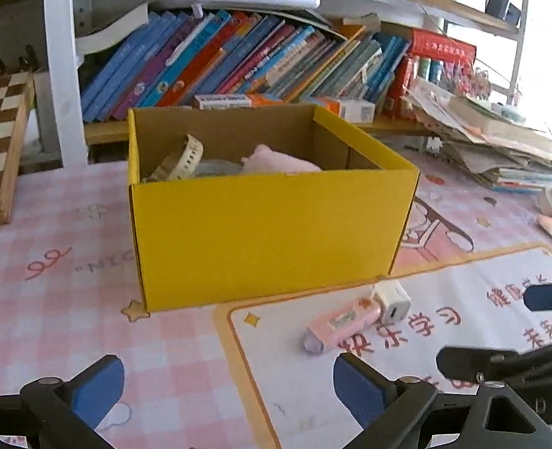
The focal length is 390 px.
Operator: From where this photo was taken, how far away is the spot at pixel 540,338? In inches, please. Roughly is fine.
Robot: Maybe 13 inches.
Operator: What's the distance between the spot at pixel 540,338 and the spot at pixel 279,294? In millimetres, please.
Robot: Best guess: 280 millimetres.
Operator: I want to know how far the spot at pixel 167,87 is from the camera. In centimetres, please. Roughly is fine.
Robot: 61 centimetres.
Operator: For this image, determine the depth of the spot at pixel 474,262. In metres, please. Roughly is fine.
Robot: 0.42 metres or so.
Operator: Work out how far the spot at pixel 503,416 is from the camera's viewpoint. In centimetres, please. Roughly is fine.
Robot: It's about 8 centimetres away.
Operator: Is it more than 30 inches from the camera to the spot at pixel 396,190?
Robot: no
